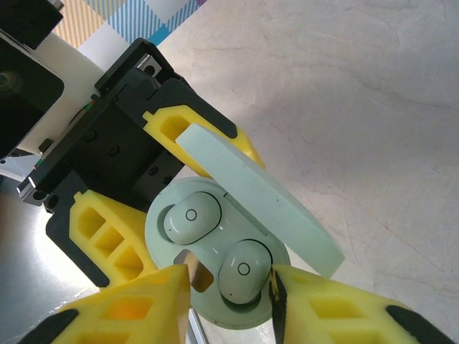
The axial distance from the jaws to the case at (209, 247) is 8 millimetres.
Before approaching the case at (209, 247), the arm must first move 7 millimetres left and 6 millimetres up.
